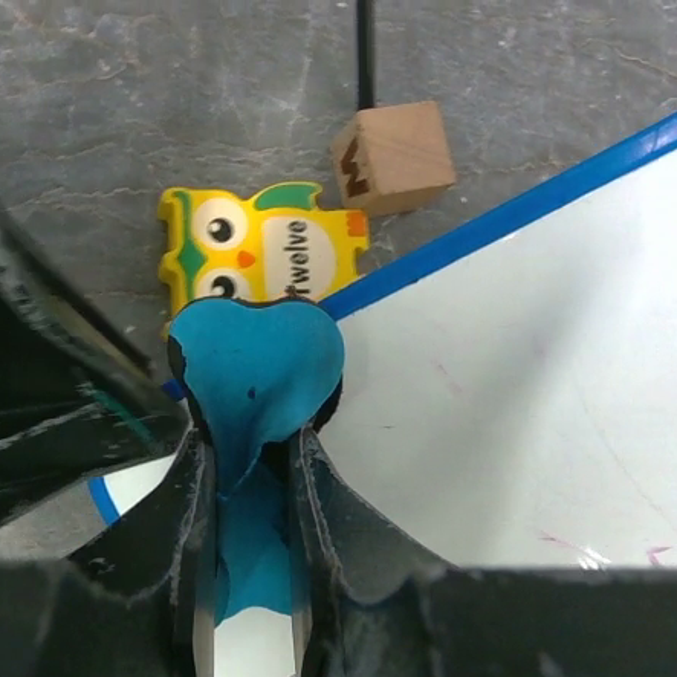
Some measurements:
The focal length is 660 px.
[INFO] range to the blue eraser near <254, 375> from gripper tips: 2cm
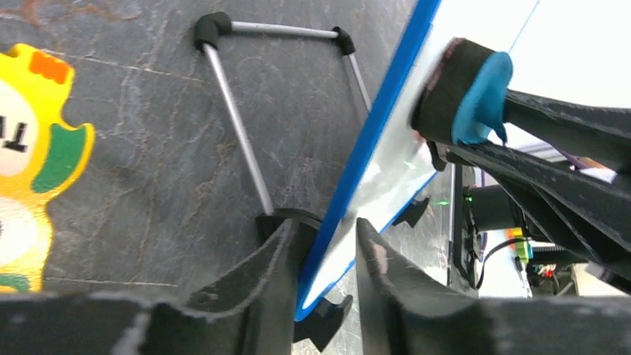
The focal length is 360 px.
[INFO] range to the eraser near <472, 95> from gripper tips: 7cm
